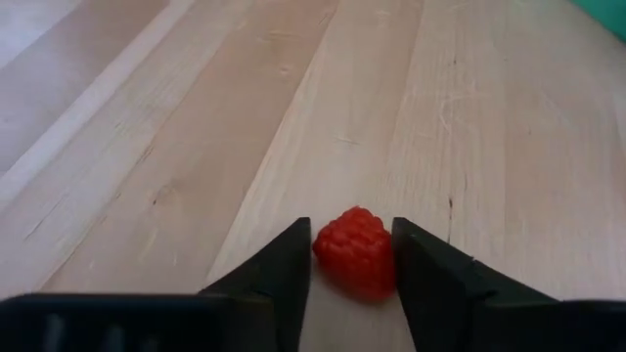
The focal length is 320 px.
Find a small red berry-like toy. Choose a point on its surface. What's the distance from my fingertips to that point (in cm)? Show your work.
Where the fingertips would meet: at (345, 234), depth ≈ 11.0 cm
Small red berry-like toy: at (353, 250), depth ≈ 8.7 cm
Forward = object depth − fingertip depth = 8.7 − 11.0 = -2.3 cm
Right of the fingertips ≈ 0.0 cm
Down from the fingertips ≈ 0.1 cm
Total distance = √(forward² + right² + down²) = √((-2.3)² + 0.0² + 0.1²) = 2.3 cm
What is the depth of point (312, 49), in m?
0.147
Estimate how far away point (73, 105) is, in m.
0.126
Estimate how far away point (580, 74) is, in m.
0.145
